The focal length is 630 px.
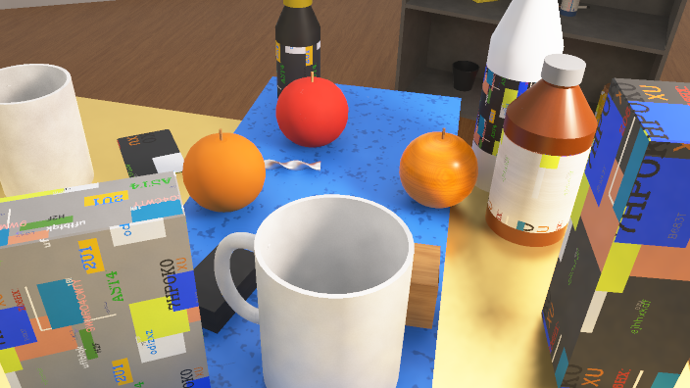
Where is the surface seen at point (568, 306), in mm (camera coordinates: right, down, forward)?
(142, 71, 398)

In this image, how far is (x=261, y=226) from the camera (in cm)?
36.2

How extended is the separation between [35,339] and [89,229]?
67 mm

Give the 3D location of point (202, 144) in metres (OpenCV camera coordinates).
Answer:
(-0.118, -0.041, 0.519)

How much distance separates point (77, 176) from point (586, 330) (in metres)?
0.435

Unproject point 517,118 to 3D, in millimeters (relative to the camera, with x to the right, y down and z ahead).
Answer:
(132, -58, 479)

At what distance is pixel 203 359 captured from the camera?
0.341 meters

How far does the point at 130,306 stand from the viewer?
30.4 cm

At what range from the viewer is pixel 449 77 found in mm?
2178

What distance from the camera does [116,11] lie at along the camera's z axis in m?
2.644

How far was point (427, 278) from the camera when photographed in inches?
16.73

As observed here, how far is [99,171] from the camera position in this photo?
0.594 m

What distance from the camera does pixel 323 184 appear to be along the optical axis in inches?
23.07

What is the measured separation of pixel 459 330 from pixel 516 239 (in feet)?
0.379

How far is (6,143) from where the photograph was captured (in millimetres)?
511

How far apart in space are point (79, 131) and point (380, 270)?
0.313 m
